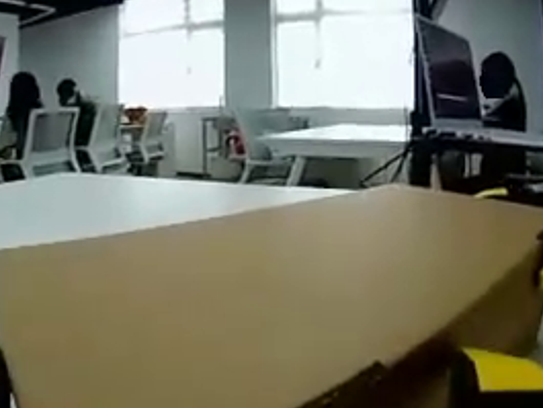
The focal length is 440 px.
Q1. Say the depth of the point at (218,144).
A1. 5.10 m

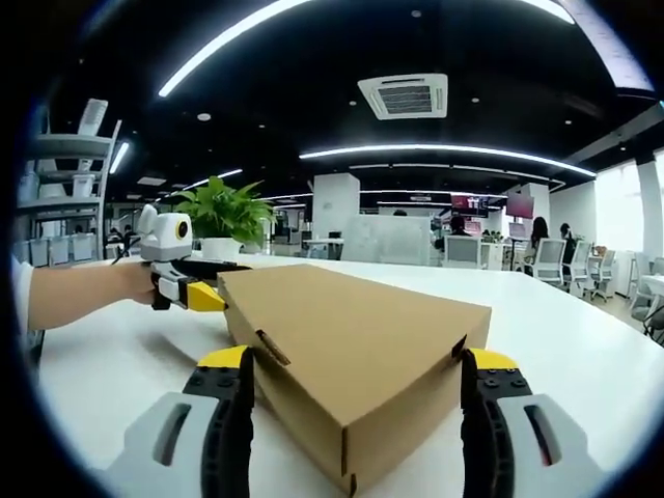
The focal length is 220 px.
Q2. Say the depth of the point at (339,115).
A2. 2.71 m

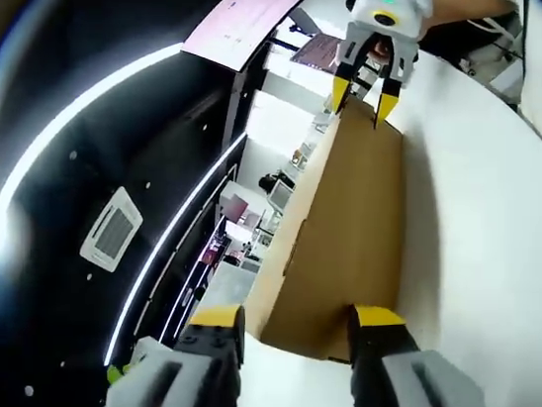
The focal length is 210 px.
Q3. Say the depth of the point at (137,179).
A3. 2.53 m

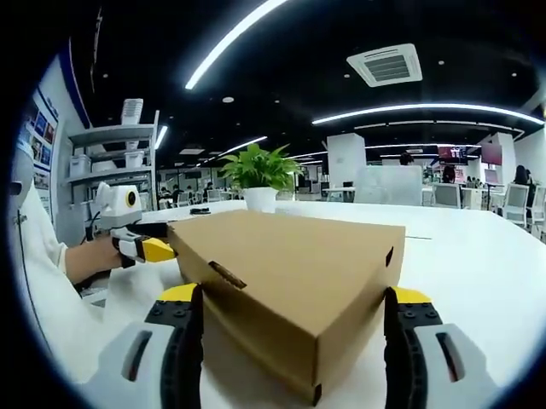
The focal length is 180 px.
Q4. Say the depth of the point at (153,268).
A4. 0.27 m

